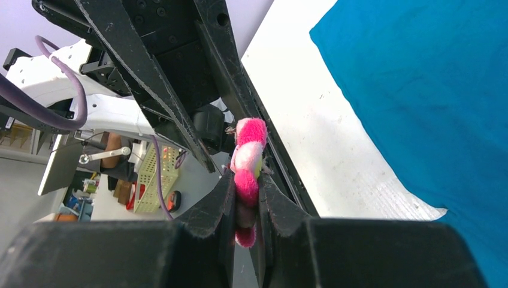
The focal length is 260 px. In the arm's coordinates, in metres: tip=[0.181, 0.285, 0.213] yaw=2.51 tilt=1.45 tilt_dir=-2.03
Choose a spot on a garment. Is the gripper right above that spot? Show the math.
Garment: at (415, 53)
Spot straight below the gripper: (423, 217)
Offset right in the image ≈ 0.047 m, ignoring height (the point only appears left of the landing spot because of the viewpoint)
Offset up in the image ≈ 0.179 m
Image right, in the arm's axes = (cos(yaw), sin(yaw)) = (cos(2.51), sin(2.51)) = (-0.807, 0.590)
Image up, in the arm's axes = (-sin(yaw), cos(yaw)) = (-0.590, -0.807)
Move = offset right * image right + offset up * image up = 0.047 * (-0.807, 0.590) + 0.179 * (-0.590, -0.807) = (-0.144, -0.117) m
New position = tip + move = (0.181, 0.285) + (-0.144, -0.117) = (0.037, 0.168) m
Distance to move = sqrt((-0.144)^2 + (-0.117)^2) = 0.186 m
Lined up (within 0.02 m)? 0.186 >= 0.02, so no
